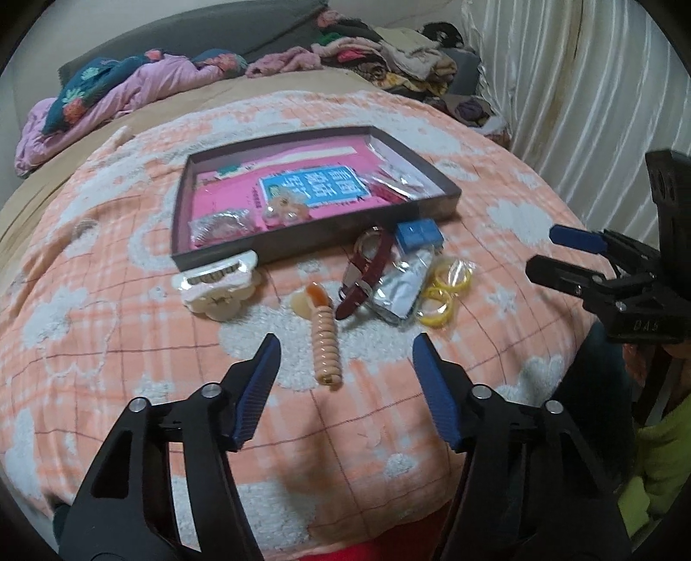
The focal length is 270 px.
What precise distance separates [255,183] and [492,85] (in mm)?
1933

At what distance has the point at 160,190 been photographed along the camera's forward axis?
0.306m

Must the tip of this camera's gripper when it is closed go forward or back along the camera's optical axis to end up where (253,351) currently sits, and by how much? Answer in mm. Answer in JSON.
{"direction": "forward", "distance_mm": 55}

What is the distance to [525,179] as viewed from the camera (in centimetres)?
40.9

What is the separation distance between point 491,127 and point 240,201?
1.545 metres

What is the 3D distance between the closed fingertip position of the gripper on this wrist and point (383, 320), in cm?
9.0

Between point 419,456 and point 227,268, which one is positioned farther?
point 227,268

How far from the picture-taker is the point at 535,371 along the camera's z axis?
0.641 ft

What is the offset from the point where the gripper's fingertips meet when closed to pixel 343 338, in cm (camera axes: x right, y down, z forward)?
(-0.1, 1.4, 7.1)

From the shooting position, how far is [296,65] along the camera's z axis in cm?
111.0

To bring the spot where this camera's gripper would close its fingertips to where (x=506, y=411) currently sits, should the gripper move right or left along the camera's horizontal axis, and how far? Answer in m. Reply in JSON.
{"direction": "right", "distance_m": 0.050}

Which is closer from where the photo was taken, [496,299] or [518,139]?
[496,299]

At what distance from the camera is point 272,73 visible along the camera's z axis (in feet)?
3.478

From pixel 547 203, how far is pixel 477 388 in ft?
1.565

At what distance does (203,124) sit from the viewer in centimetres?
50.6

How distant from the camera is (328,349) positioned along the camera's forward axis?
7.16 inches

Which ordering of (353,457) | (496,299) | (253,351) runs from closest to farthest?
(353,457) → (253,351) → (496,299)

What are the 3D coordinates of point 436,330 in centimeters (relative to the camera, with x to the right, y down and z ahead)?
(7.7, 4.7, 21.2)

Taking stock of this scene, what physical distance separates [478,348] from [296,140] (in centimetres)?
37.5

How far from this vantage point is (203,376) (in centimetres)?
16.6

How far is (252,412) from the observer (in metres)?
0.077

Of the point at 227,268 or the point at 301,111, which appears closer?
the point at 227,268

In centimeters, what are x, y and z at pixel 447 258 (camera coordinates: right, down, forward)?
(10.5, -1.7, 25.9)

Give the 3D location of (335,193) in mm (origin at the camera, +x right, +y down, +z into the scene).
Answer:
(-11, -97, 308)

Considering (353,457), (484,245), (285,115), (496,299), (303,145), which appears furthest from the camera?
(285,115)

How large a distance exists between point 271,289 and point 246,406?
15.2 cm

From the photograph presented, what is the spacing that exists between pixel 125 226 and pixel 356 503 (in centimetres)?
38.5
